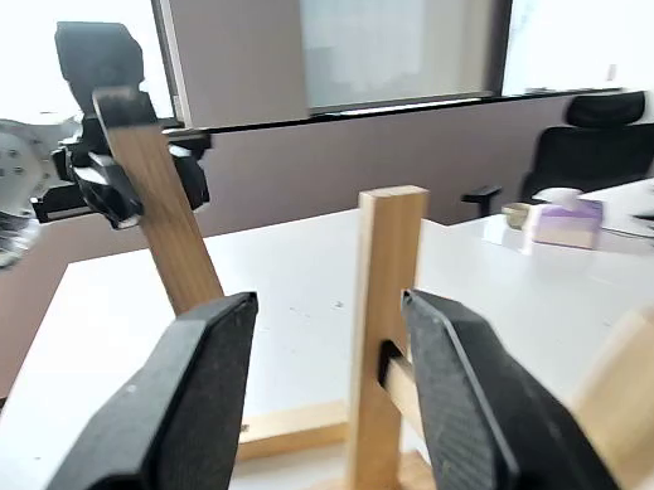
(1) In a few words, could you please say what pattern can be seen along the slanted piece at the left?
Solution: Lengthwise wood grain
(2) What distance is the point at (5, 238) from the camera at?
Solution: Around 0.32 m
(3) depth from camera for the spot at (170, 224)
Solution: Around 0.23 m
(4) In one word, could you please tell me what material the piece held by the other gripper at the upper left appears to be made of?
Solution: Wood
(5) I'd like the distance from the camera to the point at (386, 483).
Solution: Around 0.25 m
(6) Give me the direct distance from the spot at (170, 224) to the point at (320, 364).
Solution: Around 0.26 m
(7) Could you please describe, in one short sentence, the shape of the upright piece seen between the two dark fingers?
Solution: It is a long, straight bar with a squared-off top.
